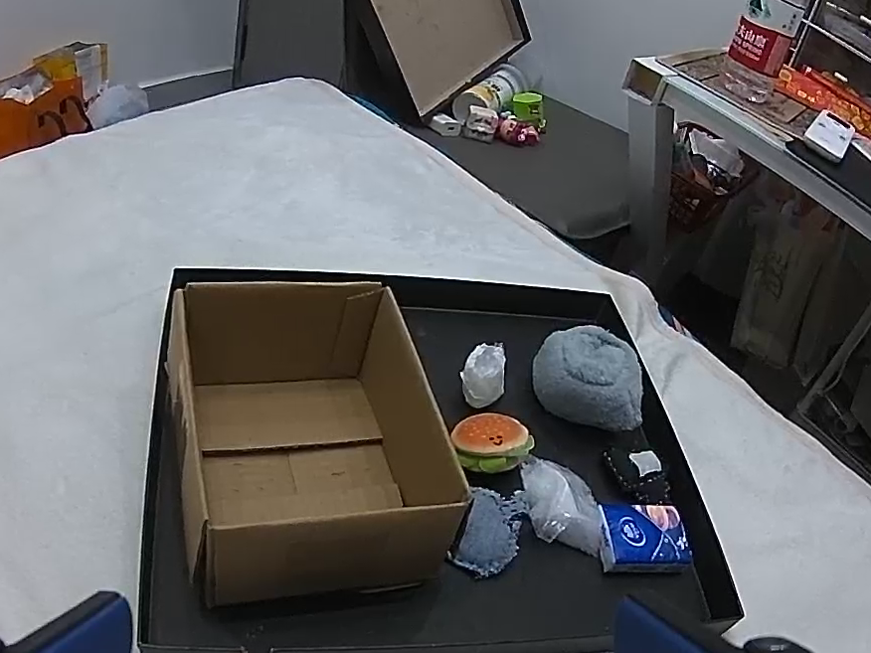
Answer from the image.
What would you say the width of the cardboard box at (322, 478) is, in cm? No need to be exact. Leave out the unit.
17

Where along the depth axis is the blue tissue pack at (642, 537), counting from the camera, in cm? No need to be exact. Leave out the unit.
53

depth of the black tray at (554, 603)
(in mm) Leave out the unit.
504

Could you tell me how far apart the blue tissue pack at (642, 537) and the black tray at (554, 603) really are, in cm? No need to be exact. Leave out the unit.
9

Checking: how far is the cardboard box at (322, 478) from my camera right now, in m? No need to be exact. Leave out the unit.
0.53

